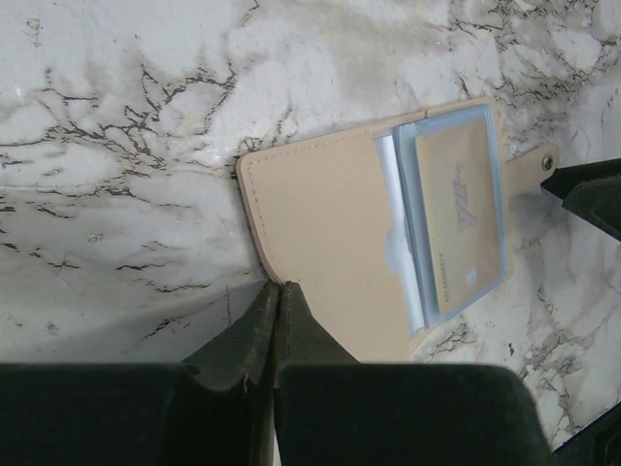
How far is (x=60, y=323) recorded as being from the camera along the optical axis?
11.2 cm

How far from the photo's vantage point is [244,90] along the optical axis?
14.1 cm

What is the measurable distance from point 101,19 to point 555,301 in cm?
31.2

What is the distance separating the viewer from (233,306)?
14.4 cm

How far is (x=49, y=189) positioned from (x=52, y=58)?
34 millimetres

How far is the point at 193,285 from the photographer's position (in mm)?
135

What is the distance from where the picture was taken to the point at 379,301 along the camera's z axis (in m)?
0.179

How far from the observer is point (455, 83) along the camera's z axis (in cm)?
21.0

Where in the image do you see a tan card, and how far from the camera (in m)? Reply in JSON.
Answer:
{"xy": [459, 213], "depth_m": 0.206}

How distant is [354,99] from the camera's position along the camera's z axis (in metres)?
0.171

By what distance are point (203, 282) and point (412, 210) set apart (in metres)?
0.098

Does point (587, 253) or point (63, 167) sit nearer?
point (63, 167)

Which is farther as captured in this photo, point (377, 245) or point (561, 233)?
point (561, 233)

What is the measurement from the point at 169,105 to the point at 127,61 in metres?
0.016

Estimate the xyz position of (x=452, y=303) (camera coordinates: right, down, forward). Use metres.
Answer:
(0.070, 0.035, 0.209)

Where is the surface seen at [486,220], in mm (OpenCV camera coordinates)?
(92, -6, 221)

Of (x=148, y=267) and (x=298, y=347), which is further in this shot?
(x=148, y=267)

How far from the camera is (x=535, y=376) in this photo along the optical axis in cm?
28.5
